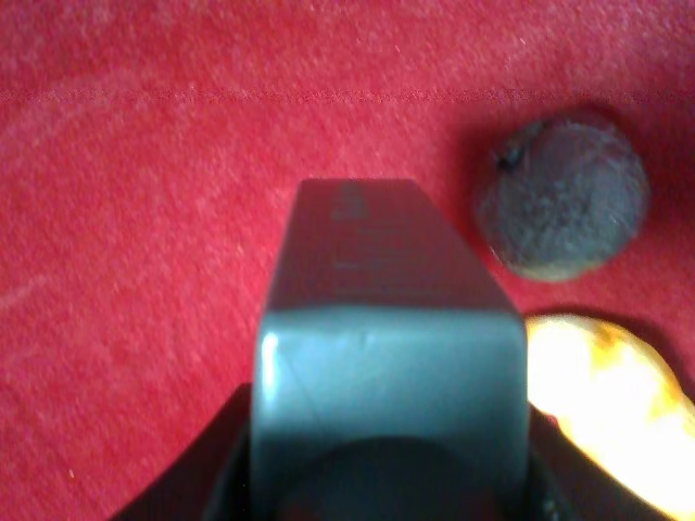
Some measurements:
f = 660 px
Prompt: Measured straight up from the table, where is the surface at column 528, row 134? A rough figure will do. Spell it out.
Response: Four centimetres

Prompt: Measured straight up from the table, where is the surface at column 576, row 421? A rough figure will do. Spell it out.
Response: Three centimetres

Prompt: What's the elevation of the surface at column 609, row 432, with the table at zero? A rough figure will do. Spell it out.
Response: Four centimetres

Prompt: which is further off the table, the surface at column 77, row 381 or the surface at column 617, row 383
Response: The surface at column 617, row 383

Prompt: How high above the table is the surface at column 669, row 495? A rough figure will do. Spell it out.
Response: Five centimetres

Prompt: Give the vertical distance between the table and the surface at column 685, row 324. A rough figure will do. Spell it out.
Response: Zero centimetres

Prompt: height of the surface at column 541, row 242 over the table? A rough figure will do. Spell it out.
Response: Six centimetres

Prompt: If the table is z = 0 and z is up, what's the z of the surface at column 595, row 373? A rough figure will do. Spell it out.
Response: Three centimetres

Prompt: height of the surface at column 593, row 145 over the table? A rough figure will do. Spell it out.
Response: Five centimetres

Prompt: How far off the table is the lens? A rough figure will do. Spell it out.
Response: Twenty-seven centimetres

